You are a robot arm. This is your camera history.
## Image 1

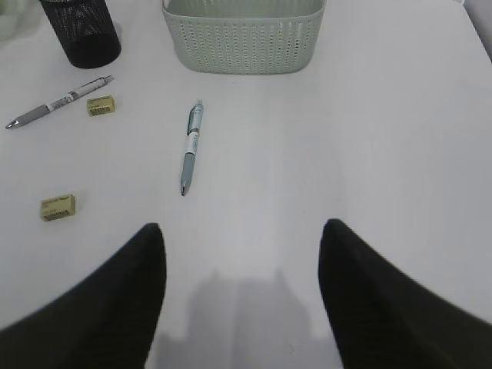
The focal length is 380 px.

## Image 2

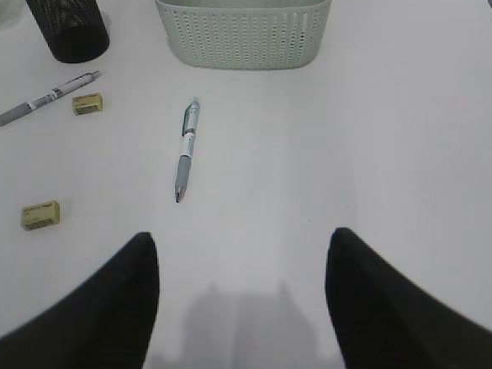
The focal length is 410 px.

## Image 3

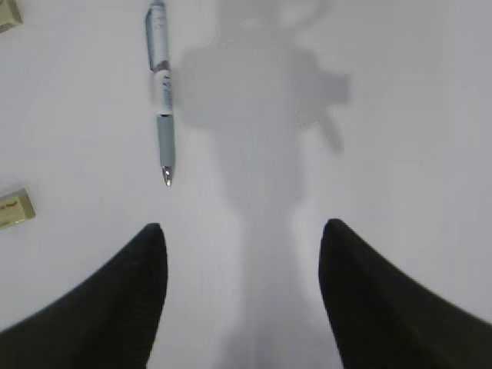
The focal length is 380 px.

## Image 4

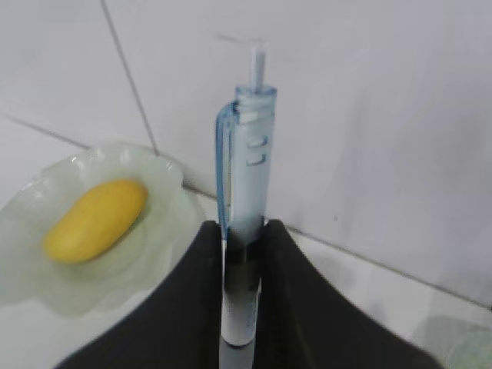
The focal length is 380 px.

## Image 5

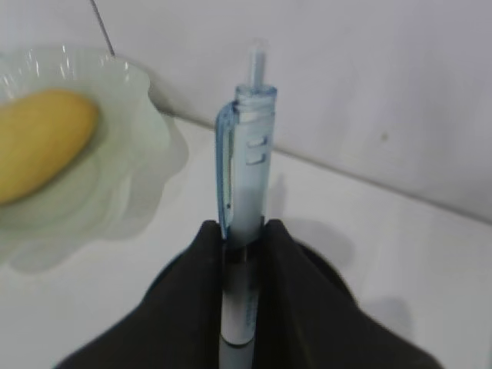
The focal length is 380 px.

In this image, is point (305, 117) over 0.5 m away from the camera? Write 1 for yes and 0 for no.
0
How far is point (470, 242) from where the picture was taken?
0.257 m
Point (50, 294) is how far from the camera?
0.240 m
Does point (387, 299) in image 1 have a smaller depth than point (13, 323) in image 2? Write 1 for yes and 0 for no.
1
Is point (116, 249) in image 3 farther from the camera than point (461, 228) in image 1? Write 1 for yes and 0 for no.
0
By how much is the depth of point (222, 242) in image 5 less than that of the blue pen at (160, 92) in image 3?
0.171 m
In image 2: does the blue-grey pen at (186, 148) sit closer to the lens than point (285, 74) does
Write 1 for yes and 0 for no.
1
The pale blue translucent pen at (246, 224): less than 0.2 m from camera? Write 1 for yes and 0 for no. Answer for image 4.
1
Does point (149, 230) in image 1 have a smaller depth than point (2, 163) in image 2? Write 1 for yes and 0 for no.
1
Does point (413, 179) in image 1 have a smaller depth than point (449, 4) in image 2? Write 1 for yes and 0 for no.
1
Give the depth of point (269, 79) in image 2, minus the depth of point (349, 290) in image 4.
0.121 m
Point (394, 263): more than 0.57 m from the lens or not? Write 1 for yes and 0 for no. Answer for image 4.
0
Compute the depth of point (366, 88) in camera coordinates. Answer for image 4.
0.255 m
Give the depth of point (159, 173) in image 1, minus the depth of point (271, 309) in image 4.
0.321 m
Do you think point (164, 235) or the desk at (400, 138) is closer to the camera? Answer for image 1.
point (164, 235)
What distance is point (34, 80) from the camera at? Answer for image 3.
0.294 m
